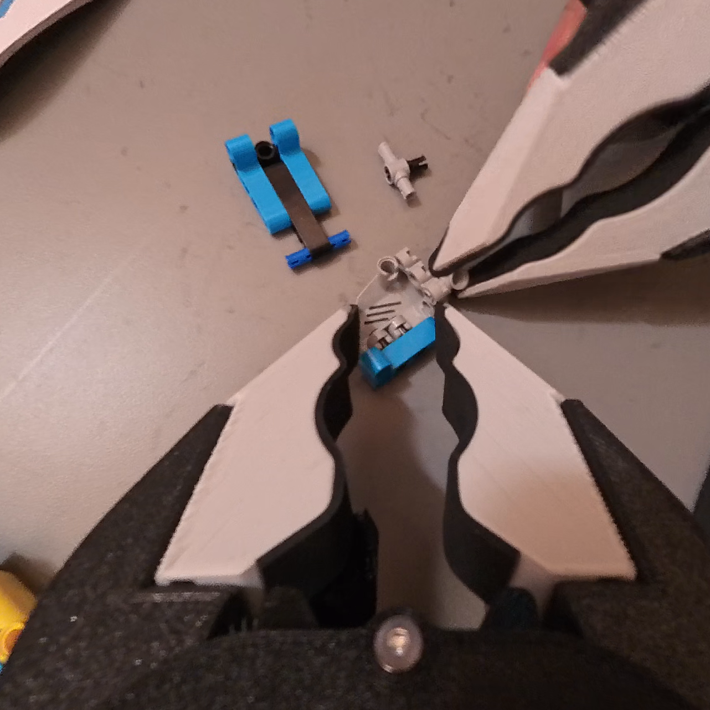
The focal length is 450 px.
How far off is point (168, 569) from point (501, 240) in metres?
0.114

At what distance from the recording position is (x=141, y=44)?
0.579 feet

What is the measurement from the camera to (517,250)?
0.138 metres

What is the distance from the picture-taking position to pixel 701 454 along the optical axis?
0.153 m

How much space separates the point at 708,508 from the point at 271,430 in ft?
0.504

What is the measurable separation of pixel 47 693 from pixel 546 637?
5.7cm

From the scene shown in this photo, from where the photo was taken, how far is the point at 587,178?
0.176 metres

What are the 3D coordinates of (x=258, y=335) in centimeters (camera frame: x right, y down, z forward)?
(-3.1, -0.7, 15.5)

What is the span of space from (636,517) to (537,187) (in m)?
0.090

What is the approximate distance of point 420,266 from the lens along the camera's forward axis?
151 mm

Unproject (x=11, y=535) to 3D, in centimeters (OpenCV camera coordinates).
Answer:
(-9.5, 5.0, 13.7)

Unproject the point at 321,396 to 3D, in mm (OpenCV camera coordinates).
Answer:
(-6, 9, 97)

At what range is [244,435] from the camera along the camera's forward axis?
0.290 ft

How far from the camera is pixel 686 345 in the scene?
16.2cm

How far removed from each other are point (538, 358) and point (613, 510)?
3.85 inches

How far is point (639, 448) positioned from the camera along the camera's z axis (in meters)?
0.152

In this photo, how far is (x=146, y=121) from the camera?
0.170 meters

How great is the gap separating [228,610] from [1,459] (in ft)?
0.383
